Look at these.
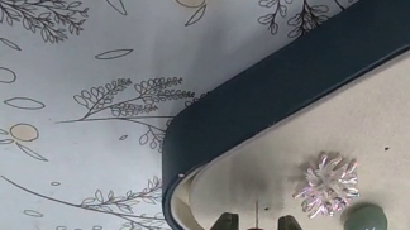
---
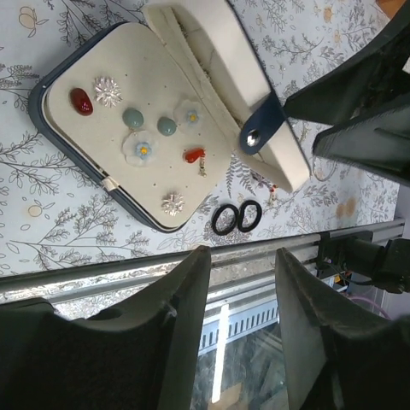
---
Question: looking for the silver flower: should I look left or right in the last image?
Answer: left

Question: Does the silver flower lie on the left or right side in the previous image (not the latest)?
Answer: right

